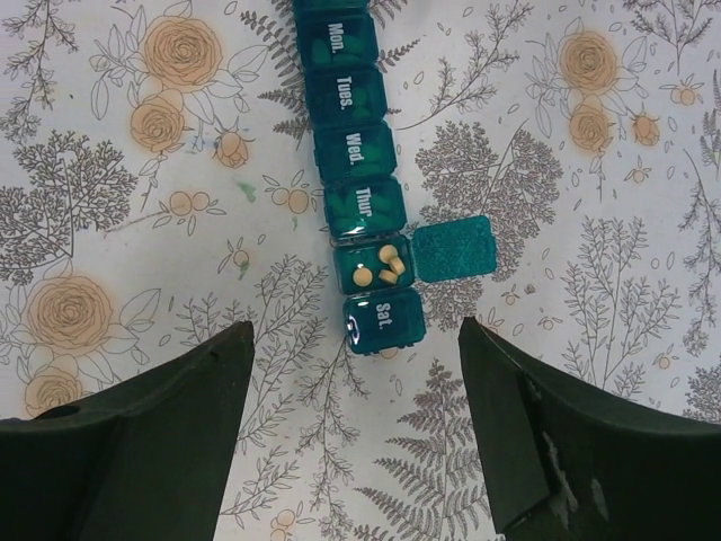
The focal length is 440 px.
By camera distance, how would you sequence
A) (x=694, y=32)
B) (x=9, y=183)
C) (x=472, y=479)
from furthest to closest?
(x=694, y=32) > (x=472, y=479) > (x=9, y=183)

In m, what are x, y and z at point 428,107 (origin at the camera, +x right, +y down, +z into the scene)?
(0.039, -0.096, 0.252)

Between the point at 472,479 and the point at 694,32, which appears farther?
the point at 694,32

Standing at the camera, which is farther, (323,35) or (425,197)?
(425,197)

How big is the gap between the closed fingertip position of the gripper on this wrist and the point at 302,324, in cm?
9.4

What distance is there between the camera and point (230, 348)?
0.123 metres

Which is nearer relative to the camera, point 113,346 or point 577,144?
point 113,346

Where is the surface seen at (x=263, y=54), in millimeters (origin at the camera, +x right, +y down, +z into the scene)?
(-53, -119, 238)

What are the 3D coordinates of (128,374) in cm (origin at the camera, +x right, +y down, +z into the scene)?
(-11.8, 5.0, 22.3)

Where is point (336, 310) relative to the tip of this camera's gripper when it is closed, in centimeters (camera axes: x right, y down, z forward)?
(-1.2, 0.0, 9.2)

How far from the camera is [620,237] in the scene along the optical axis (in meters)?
0.269

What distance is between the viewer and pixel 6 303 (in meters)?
0.215

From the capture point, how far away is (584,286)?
0.869ft

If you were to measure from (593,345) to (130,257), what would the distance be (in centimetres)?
26.6

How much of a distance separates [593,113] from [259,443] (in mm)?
273

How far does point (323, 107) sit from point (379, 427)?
0.171 metres

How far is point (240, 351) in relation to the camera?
0.436ft

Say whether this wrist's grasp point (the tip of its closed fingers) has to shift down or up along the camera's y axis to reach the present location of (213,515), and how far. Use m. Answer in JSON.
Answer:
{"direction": "down", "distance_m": 0.041}

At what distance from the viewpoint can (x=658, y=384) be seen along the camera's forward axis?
0.891 ft

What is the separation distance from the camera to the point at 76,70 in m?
0.222

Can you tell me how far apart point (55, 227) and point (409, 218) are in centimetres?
18.3

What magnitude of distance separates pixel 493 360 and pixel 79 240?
210 millimetres

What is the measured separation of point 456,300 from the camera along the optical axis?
0.826 ft

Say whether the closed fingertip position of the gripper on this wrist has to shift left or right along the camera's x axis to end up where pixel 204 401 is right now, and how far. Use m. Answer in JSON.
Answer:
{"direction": "left", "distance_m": 0.035}

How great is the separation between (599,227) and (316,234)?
17.2cm

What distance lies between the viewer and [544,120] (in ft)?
0.863

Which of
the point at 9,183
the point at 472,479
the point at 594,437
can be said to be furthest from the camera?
the point at 472,479
